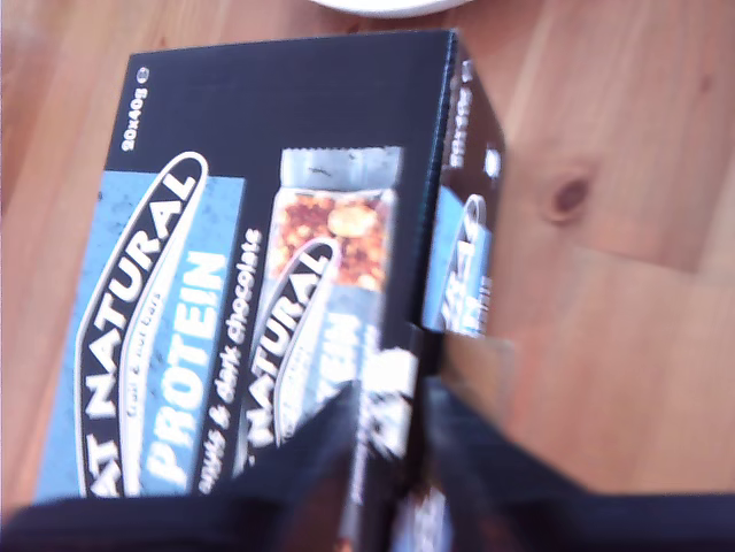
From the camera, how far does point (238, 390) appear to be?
0.168 meters

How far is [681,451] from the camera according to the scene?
0.647 ft

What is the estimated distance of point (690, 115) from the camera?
0.208 meters

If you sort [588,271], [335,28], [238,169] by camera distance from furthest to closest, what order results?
[335,28], [588,271], [238,169]

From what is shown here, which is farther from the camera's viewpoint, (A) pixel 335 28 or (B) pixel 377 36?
(A) pixel 335 28

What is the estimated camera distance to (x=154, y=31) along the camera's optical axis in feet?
1.105

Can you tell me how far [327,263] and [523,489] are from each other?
0.096 metres

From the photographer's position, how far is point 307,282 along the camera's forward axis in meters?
0.163

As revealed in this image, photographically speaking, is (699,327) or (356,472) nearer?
(356,472)

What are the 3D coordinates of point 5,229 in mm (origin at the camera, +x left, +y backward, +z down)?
(267, -376, -38)

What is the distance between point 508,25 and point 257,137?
0.459ft

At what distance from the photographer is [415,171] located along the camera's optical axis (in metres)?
0.153

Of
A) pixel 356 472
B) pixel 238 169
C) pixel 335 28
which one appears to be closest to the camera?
pixel 356 472

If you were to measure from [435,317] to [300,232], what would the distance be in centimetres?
5.1

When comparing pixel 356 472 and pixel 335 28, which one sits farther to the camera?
pixel 335 28

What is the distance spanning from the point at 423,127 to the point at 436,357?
7.0 cm

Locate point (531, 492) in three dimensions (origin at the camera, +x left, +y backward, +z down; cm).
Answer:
(-2.4, -7.9, 3.2)

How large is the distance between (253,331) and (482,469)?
0.101m

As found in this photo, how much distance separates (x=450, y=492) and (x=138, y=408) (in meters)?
0.124

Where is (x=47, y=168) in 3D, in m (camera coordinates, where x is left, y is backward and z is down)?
(0.229, -0.364, -0.079)

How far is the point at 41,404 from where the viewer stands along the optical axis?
0.341 meters

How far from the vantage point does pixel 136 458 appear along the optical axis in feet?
0.597

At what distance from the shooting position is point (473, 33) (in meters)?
0.249
